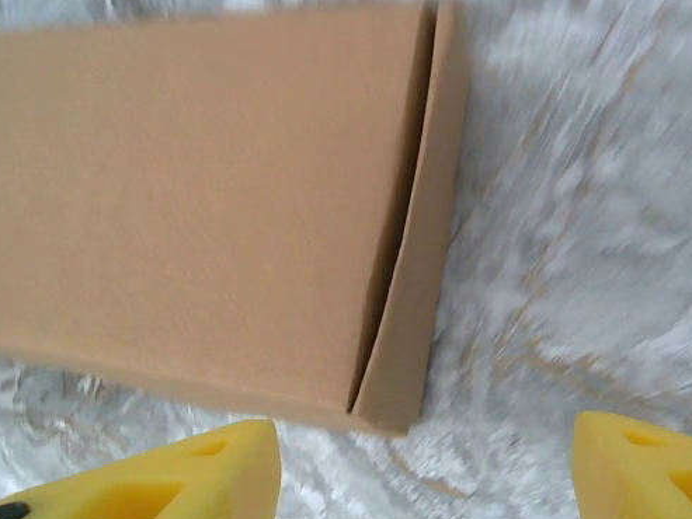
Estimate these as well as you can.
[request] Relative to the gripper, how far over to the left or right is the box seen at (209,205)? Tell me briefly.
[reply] From here, 8.1 centimetres to the left.
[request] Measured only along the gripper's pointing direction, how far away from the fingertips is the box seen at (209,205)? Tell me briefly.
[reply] About 12.6 centimetres along the axis.
